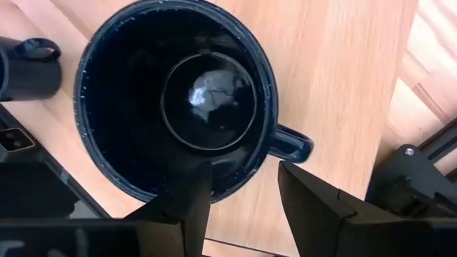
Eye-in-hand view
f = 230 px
Operator: If this photo were rotated a quarter turn anticlockwise, which part would the handle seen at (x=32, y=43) end up in, bottom or top?
Robot: bottom
Operator: Would pulling the dark mug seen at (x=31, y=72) to the right bring it closer to the centre of the photo?
Robot: yes
